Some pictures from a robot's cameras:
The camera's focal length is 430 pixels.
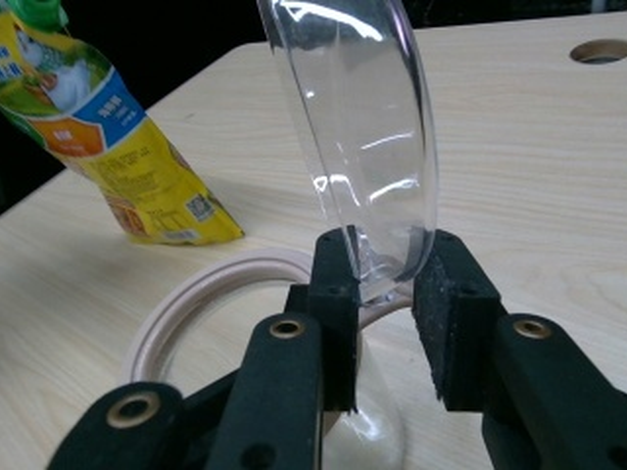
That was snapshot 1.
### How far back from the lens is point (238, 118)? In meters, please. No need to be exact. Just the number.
0.50

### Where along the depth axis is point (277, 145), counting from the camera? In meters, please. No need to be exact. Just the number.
0.42

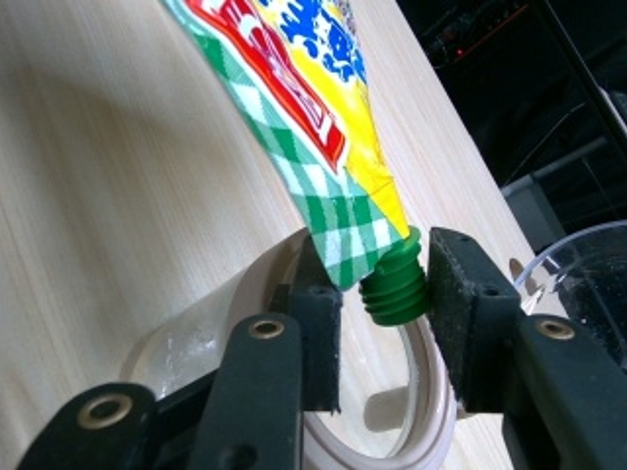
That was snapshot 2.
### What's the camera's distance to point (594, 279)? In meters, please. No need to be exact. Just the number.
0.14

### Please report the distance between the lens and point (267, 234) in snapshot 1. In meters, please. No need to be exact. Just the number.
0.33

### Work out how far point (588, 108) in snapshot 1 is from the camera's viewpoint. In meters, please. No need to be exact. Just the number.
0.30

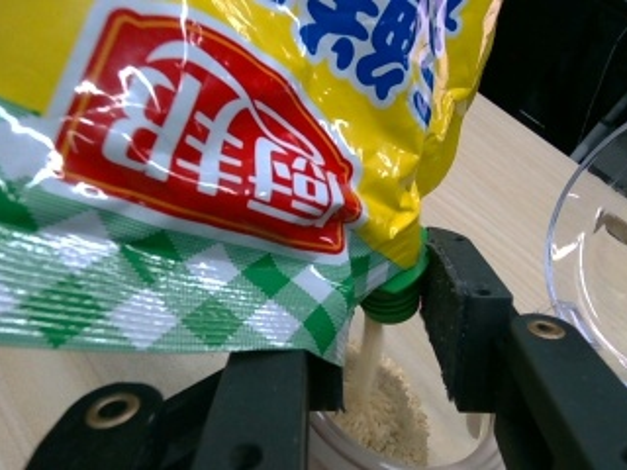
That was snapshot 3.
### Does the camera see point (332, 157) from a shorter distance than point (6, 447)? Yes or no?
Yes.

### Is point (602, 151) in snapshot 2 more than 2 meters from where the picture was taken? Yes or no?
No.

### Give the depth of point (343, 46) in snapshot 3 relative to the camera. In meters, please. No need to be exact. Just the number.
0.07

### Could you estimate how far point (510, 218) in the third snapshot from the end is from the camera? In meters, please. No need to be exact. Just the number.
0.25

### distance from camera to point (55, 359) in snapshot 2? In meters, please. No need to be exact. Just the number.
0.16

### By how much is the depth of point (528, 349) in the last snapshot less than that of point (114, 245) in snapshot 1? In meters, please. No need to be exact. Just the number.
0.32

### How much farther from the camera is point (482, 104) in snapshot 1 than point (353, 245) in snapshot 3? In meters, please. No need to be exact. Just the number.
0.28

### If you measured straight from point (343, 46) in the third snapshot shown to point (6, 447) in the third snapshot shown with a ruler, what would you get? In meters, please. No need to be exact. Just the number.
0.17

